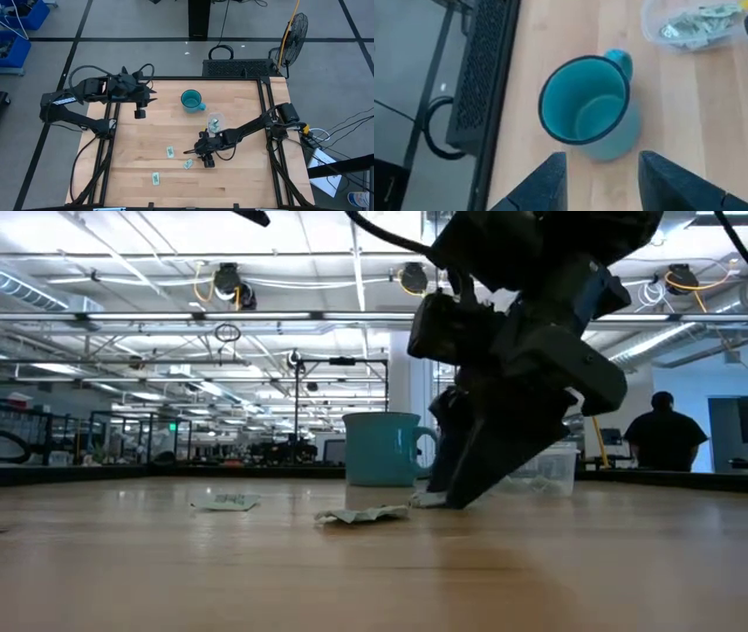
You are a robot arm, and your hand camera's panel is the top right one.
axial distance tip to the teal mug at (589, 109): 0.358 metres.
